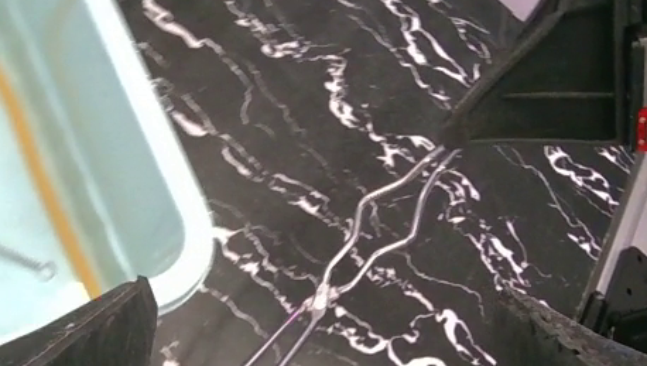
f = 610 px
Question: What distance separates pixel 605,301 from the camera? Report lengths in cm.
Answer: 52.4

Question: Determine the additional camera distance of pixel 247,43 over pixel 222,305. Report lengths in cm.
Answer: 9.2

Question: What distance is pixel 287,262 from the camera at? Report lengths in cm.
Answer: 42.1

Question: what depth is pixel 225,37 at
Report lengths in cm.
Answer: 47.6

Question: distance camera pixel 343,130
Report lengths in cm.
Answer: 48.7

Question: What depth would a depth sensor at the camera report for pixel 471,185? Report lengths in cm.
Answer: 51.9

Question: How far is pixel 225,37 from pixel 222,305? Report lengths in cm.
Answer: 20.9

